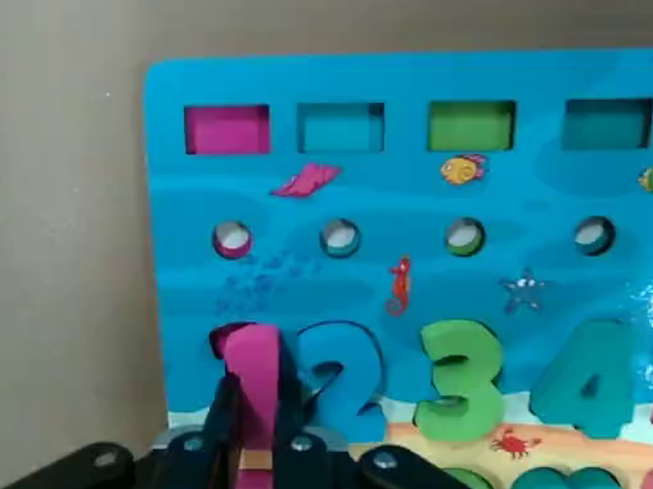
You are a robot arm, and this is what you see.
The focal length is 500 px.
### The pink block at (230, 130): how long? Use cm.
Around 2.4cm.

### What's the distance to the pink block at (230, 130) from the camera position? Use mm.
Around 143mm.

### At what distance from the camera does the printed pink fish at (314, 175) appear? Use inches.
Around 5.6in.

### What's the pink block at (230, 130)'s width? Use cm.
Around 1.3cm.

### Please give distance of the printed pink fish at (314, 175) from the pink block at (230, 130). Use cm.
Around 2.7cm.

